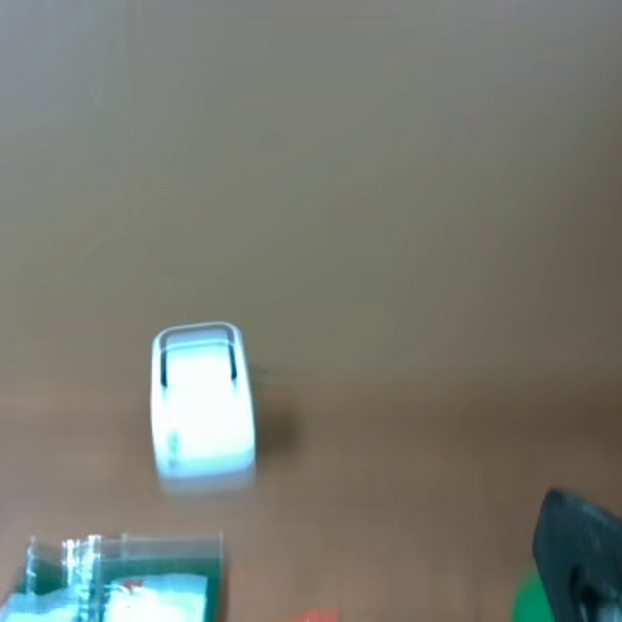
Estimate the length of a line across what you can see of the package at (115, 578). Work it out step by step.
Physical span ≈ 13.8 cm
Edge pixels: (21, 578), (222, 578)
Span in pixels = 222 - 21 = 201 px
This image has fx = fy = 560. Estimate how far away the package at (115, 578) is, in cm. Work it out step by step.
Distance from the camera = focal length * physical span / span in pixels = 560 * 13.8 / 201 = 38.4 cm
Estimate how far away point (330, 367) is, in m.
0.64
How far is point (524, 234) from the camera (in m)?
0.56
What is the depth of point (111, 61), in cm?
55.6
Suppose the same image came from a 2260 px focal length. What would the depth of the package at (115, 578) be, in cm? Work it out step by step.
Distance from the camera = focal length * physical span / span in pixels = 2260 * 13.8 / 201 = 155.2 cm
